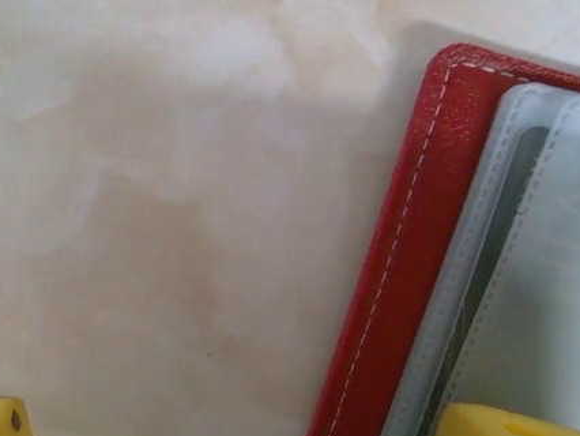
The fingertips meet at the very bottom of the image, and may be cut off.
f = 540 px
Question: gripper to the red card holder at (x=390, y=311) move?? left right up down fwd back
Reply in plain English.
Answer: The red card holder at (x=390, y=311) is 2.7 cm right, 1.9 cm up and 0.8 cm forward.

